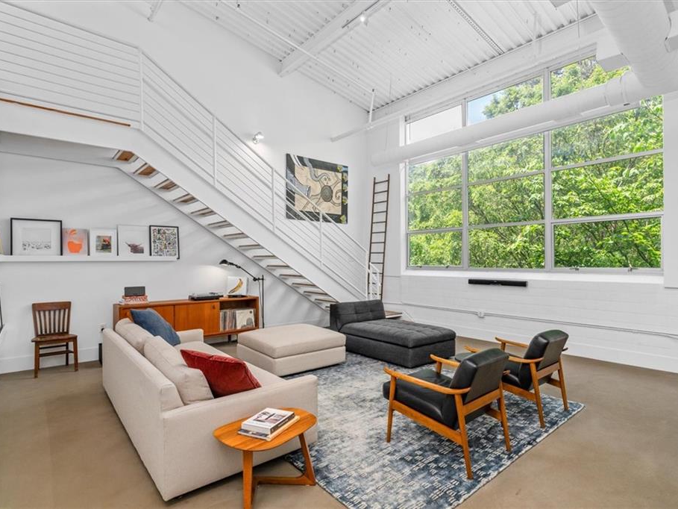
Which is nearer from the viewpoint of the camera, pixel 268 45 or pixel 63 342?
pixel 63 342

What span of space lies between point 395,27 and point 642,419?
6.24 m

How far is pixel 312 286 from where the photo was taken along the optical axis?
709cm

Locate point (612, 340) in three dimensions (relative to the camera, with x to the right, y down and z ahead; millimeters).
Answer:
(3809, 1200, 5363)

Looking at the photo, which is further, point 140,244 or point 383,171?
point 383,171

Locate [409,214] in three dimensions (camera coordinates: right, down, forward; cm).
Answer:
(157, -88, 858)

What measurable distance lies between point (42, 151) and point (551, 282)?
7.45 m

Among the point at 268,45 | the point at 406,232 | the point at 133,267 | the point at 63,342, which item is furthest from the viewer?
the point at 406,232

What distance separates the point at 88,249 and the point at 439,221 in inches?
244

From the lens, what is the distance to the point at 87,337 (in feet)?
18.4

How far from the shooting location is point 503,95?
6954mm

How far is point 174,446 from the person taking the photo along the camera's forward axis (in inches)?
90.0

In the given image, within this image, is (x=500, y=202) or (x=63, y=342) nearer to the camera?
(x=63, y=342)

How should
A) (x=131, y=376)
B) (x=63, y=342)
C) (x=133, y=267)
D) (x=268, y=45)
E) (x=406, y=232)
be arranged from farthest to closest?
(x=406, y=232) > (x=268, y=45) > (x=133, y=267) > (x=63, y=342) > (x=131, y=376)

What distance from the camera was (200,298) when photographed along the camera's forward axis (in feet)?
20.5

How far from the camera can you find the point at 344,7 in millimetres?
5962

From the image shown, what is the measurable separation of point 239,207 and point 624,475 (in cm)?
489

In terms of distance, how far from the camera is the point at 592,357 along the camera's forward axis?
5.55 m

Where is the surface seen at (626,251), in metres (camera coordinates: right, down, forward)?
(4.17, -0.05, 5.58)

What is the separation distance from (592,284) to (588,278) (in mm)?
254

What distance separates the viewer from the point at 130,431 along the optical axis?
301 centimetres

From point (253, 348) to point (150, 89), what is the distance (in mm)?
4309

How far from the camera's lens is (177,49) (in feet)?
20.9
